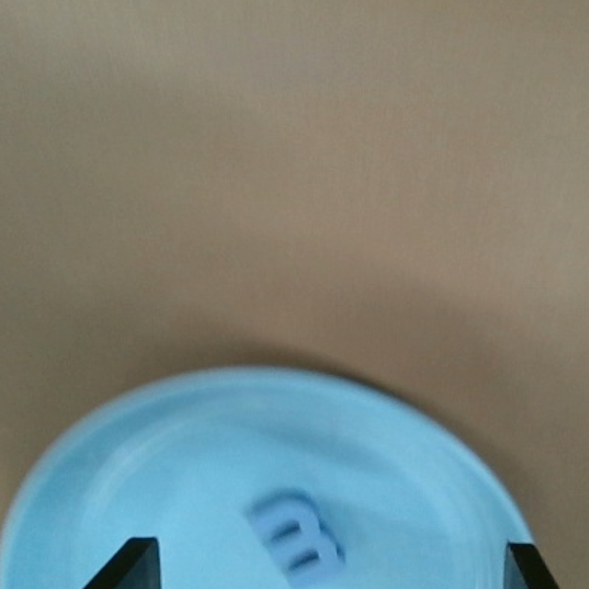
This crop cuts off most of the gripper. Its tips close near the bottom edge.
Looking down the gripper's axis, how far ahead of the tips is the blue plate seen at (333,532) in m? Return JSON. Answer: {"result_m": 0.049}
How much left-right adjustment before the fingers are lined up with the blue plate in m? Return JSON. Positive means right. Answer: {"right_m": -0.003}
